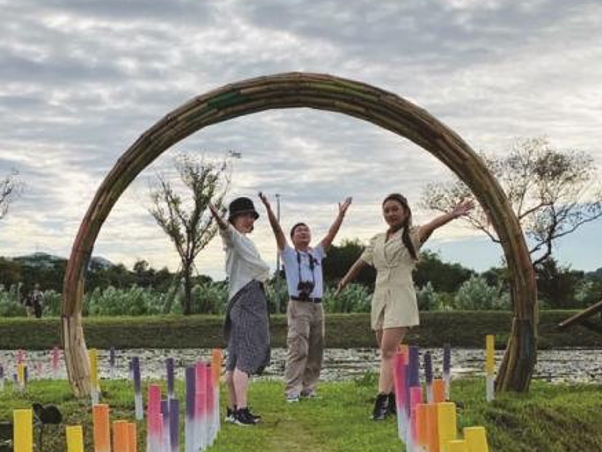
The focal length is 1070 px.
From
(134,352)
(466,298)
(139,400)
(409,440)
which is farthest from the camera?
(466,298)

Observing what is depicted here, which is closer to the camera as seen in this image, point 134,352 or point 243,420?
point 243,420

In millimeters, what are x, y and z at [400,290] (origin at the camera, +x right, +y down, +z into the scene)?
(1002, 666, 11066)

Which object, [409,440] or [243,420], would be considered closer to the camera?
[409,440]

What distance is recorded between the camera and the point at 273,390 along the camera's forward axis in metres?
14.3

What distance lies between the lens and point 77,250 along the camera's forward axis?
11782mm

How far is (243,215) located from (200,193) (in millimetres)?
29277

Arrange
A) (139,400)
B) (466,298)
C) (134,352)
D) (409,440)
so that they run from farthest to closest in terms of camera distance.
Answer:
(466,298) > (134,352) > (139,400) > (409,440)

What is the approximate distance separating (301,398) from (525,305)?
287 centimetres

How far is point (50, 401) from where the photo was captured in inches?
473

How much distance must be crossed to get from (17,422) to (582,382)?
37.3 feet

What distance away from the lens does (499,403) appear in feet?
38.2

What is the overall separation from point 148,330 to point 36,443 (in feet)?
64.2

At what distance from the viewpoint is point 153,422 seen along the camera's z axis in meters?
7.62

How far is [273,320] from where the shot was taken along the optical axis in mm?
30138

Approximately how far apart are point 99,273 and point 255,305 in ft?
158

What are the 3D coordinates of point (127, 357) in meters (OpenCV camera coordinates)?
(-4.06, 3.08, 24.68)

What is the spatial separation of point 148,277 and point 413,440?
48906 mm

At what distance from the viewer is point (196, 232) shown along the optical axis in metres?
40.4

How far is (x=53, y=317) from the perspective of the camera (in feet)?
109

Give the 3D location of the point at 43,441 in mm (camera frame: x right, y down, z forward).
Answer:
(-2621, 2194, 10601)

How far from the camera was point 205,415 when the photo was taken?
947cm
